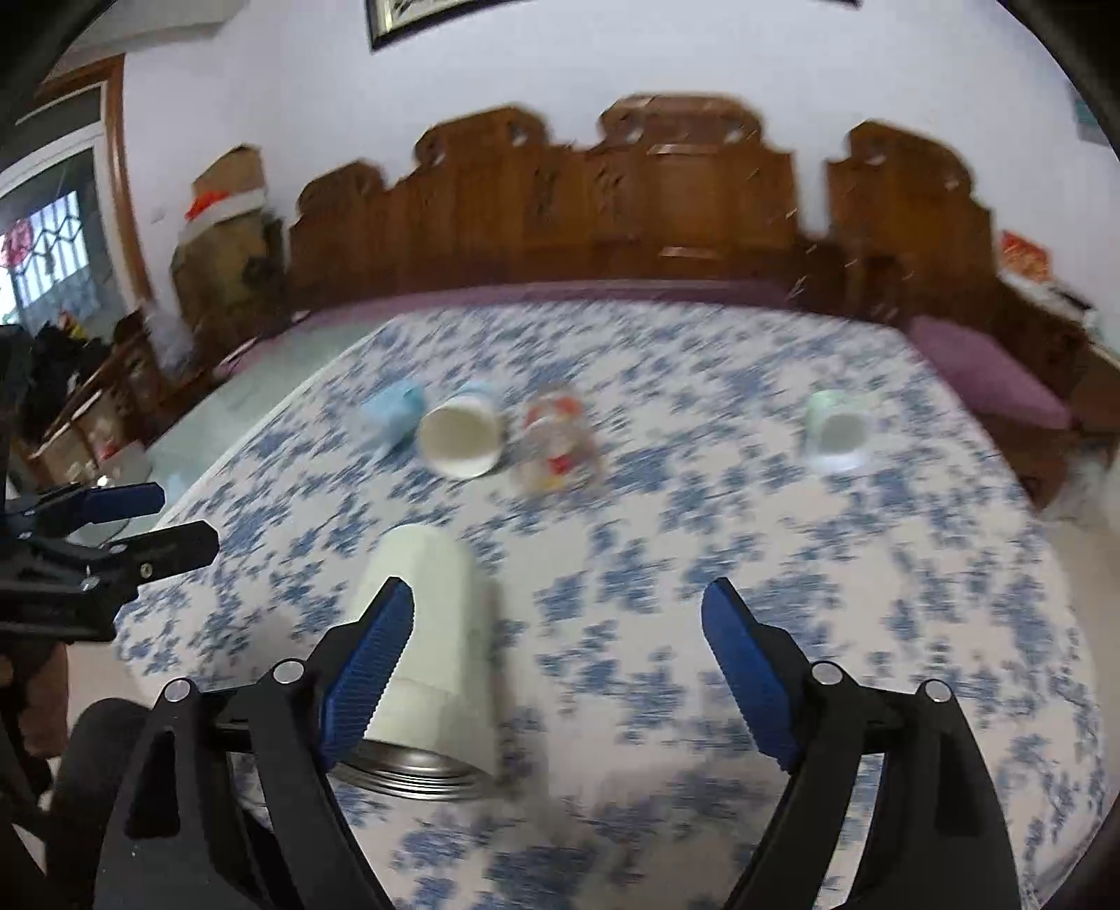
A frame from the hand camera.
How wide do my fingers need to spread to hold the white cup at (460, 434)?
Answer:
80 mm
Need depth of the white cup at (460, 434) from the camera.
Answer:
359 mm
